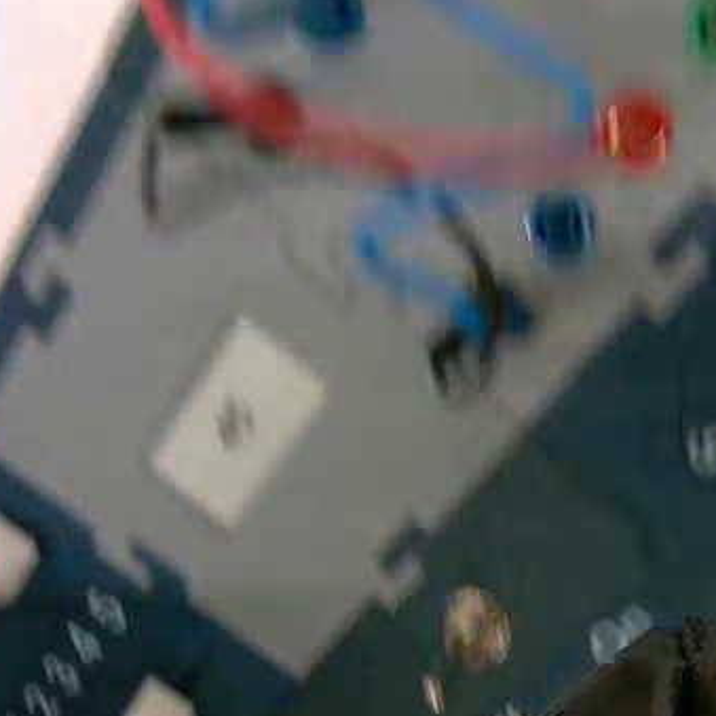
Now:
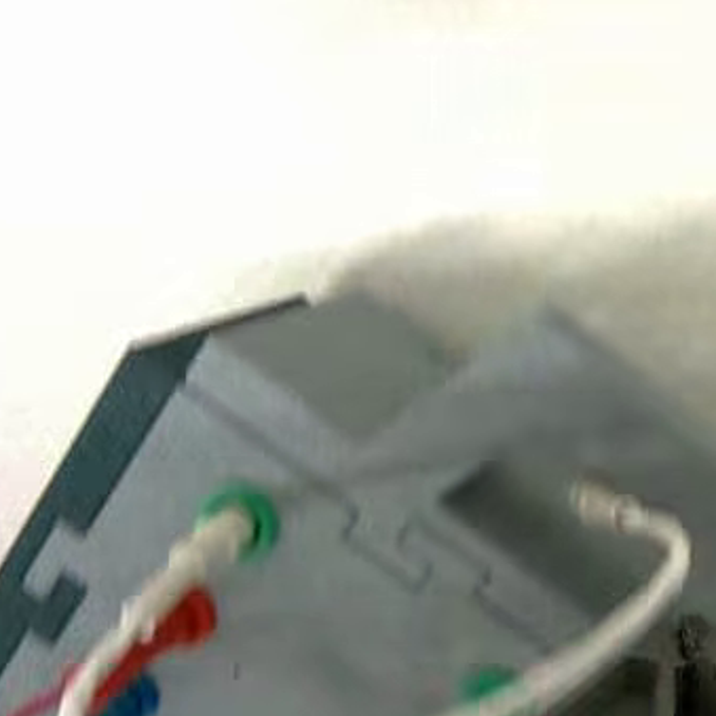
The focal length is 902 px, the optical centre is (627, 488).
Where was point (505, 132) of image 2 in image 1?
out of view
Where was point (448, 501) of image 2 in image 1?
out of view
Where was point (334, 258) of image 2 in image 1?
out of view
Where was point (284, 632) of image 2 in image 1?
out of view
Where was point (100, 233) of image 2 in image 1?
out of view
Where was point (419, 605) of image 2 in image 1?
out of view
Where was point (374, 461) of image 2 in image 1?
out of view
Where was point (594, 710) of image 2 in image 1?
on the gripper
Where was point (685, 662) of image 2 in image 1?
on the gripper
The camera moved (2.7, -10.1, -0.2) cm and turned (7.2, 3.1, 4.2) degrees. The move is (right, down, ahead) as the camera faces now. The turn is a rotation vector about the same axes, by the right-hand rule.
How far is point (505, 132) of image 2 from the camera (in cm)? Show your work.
Same point in image 1: out of view, so can't triangulate
Estimated depth ≈ 21.9 cm
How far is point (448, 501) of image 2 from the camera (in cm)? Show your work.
Same point in image 1: out of view, so can't triangulate
Estimated depth ≈ 15.8 cm
